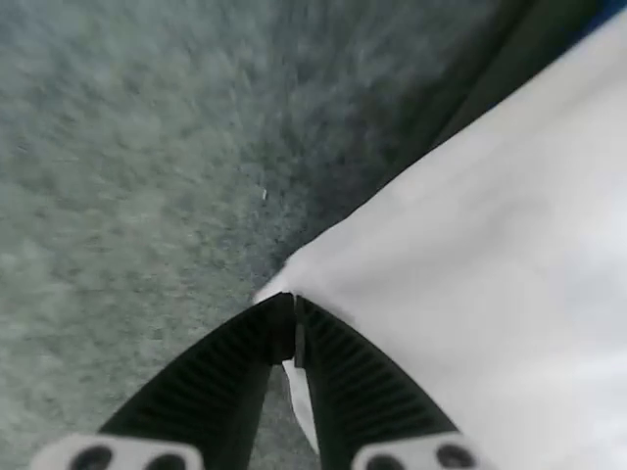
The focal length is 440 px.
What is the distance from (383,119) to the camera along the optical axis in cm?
12.8

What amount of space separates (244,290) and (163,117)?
0.062 metres

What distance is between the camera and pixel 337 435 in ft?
0.276

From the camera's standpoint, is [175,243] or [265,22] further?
[175,243]

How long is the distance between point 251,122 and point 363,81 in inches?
1.37

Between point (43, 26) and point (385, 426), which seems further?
point (43, 26)

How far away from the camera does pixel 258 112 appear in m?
0.129

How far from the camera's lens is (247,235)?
14.5cm

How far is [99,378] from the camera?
0.172m

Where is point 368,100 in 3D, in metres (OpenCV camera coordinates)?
(0.013, -0.039, 0.127)

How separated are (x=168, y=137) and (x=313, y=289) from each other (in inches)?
2.50

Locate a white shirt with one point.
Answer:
(490, 273)

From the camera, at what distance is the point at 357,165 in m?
0.134

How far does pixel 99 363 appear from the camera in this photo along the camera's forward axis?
0.553 feet

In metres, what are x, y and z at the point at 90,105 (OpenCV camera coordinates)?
(-0.068, -0.038, 0.130)

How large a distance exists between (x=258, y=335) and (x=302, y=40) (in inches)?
3.18

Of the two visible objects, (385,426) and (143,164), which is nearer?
(385,426)

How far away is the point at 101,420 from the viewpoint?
18.1cm
